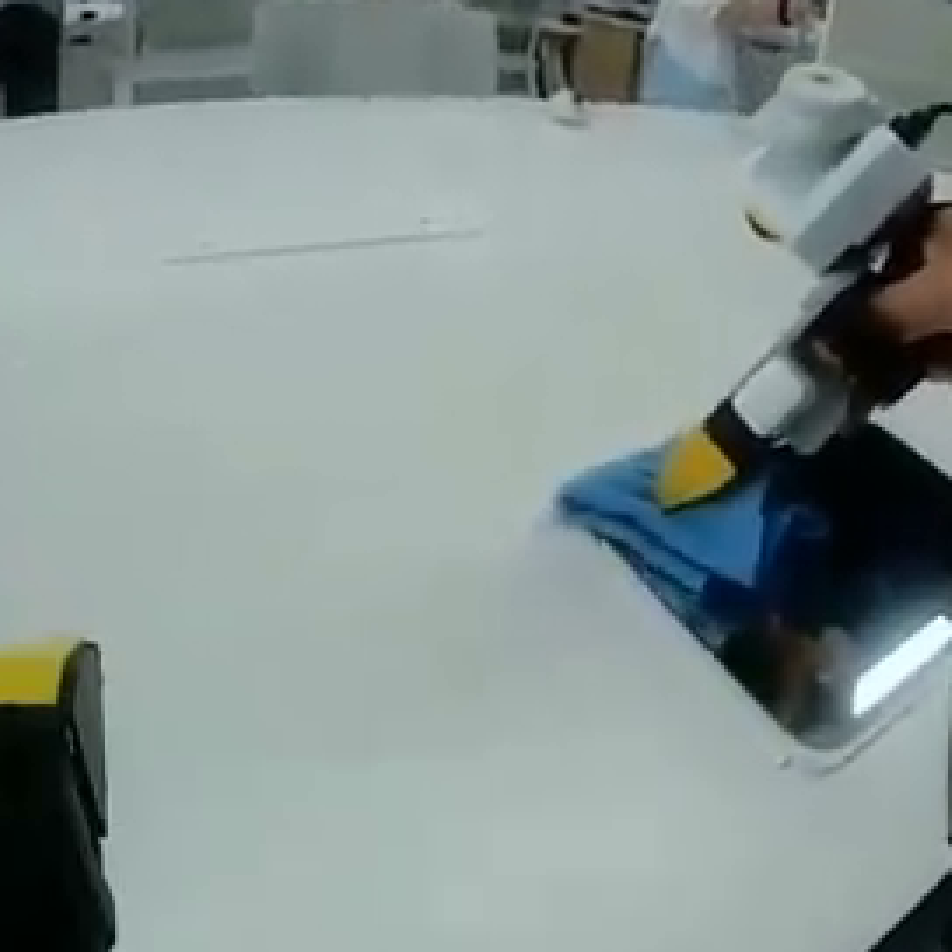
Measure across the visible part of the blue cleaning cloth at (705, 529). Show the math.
Actual size ~ 7.7 cm
Edge pixels: (652, 589), (757, 472)
Apparent size = sqrt((757 - 652)**2 + (589 - 472)**2) = 157 px
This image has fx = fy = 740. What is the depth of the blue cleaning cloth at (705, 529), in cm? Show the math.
Depth = focal length * actual size / apparent size = 740 * 7.7 / 157 = 36.3 cm
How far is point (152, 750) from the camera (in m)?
0.236
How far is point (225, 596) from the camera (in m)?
0.315
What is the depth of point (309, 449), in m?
0.426
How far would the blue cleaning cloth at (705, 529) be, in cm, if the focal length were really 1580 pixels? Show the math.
Depth = focal length * actual size / apparent size = 1580 * 7.7 / 157 = 77.5 cm
